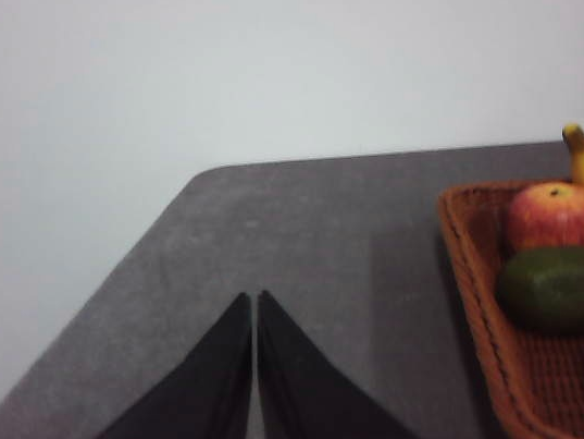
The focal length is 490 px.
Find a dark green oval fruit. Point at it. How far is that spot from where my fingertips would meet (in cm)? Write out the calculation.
Where the fingertips would meet: at (259, 306), depth ~ 12.3 cm
Dark green oval fruit: at (545, 284), depth ~ 31.7 cm
Forward = object depth - fingertip depth = 31.7 - 12.3 = 19.4 cm
Right of the fingertips ~ 18.4 cm
Down from the fingertips ~ 3.2 cm
Total distance = sqrt(forward**2 + right**2 + down**2) = sqrt(19.4**2 + 18.4**2 + 3.2**2) = 26.9 cm
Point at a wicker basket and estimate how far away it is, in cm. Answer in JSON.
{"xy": [541, 375], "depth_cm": 30.7}
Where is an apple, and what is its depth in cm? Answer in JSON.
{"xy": [549, 214], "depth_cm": 36.3}
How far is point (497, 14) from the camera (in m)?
0.644
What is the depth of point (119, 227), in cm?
85.5
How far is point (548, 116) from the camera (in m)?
0.681
